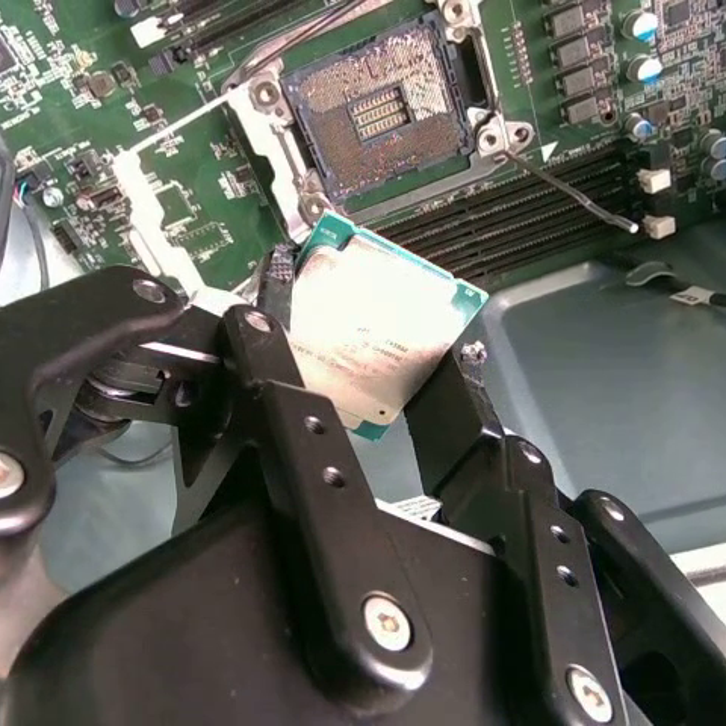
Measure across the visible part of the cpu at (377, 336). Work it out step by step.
Actual size ≈ 4.1 cm
Endpoints: (292, 284), (431, 369)
Apparent size = √((431 − 292)² + (369 − 284)²) = 163 px
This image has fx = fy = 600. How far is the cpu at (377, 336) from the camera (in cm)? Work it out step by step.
Depth = focal length × actual size / apparent size = 600 × 4.1 / 163 = 15.1 cm
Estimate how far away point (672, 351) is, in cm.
20.6
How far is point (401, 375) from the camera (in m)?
0.15
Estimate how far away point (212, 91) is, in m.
0.22
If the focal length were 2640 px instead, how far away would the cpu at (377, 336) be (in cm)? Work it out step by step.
Depth = focal length × actual size / apparent size = 2640 × 4.1 / 163 = 66.4 cm
